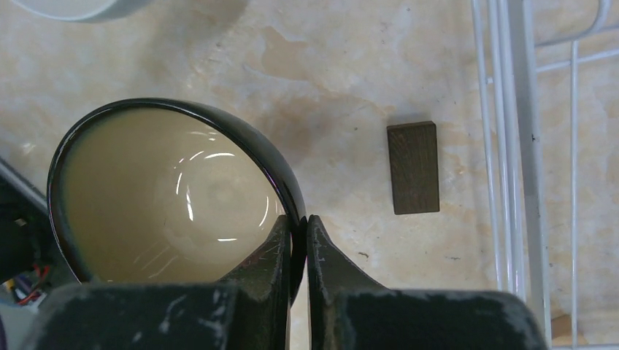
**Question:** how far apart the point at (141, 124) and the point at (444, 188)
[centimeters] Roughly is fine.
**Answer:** Approx. 19 cm

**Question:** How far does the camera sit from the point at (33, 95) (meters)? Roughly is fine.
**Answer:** Approx. 0.25 m

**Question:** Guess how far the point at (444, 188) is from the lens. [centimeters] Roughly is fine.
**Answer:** Approx. 22 cm

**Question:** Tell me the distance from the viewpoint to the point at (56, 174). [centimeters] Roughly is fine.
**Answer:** Approx. 14 cm

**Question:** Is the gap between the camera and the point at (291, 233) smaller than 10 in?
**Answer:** Yes

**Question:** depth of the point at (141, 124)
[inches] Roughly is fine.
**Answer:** Approx. 6 in

